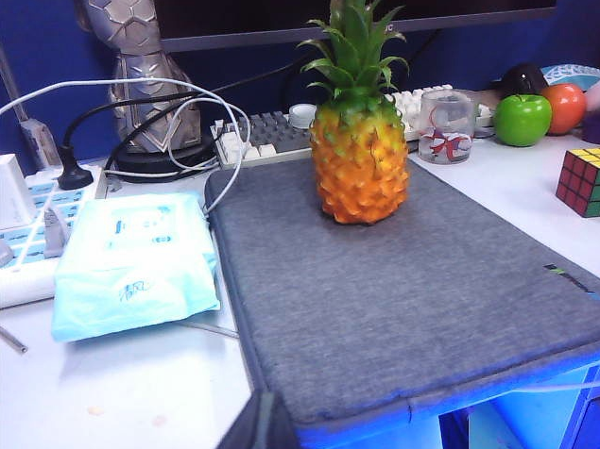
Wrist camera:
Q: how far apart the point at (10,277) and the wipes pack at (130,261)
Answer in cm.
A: 12.0
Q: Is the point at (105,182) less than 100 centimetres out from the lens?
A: yes
